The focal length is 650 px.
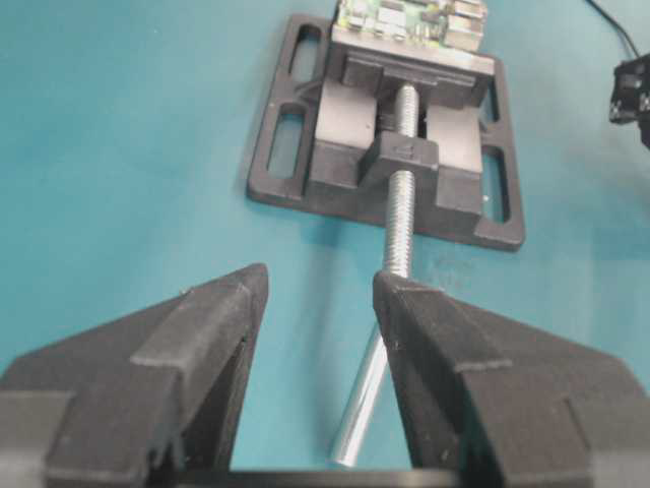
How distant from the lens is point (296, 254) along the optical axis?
0.358m

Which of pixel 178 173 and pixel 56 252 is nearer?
pixel 56 252

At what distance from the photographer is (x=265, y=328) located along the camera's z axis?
12.84 inches

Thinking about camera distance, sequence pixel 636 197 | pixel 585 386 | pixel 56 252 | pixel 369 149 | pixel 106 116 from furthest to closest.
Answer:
1. pixel 636 197
2. pixel 106 116
3. pixel 369 149
4. pixel 56 252
5. pixel 585 386

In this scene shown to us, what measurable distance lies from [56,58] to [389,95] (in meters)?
0.218

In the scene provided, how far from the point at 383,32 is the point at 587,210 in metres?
0.178

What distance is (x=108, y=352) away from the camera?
0.087 metres

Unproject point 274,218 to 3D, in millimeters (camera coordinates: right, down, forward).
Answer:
(-22, -13, 371)

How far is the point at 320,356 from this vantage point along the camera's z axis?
322 mm

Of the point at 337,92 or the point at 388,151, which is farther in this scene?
the point at 337,92

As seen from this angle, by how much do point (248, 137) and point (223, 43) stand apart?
0.317 ft

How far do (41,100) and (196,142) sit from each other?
0.325 ft

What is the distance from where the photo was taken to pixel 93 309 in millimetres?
315

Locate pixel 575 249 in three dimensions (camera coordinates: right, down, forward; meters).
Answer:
(0.163, 0.006, 0.401)

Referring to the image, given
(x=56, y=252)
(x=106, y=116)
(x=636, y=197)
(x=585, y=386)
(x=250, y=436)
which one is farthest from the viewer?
(x=636, y=197)

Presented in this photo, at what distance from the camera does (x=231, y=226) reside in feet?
1.187

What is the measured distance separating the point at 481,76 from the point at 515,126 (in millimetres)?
73

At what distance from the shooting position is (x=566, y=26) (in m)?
0.563

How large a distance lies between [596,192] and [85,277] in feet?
1.084

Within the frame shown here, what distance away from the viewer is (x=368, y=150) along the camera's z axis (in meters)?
0.363

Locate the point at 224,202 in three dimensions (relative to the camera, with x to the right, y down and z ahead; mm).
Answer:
(-51, -21, 371)

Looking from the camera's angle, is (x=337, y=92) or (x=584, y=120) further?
(x=584, y=120)

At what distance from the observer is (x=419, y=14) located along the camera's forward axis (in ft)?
1.445
